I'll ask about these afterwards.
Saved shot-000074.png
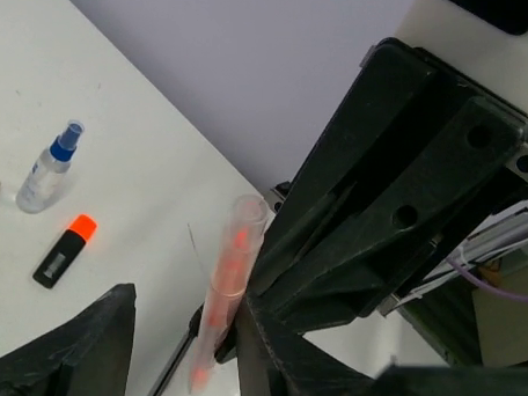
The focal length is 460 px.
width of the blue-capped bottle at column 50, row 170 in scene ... 29 millimeters
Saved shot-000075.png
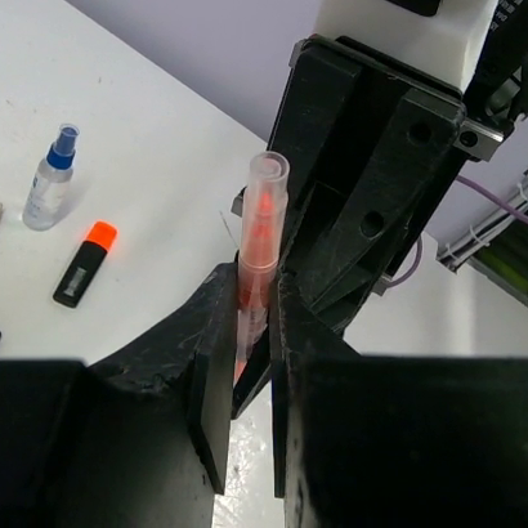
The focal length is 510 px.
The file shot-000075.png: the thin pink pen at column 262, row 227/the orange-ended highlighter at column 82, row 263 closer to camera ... the thin pink pen
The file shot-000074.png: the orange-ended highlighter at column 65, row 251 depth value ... 496 millimeters
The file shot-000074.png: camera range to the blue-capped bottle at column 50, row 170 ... 461 millimeters
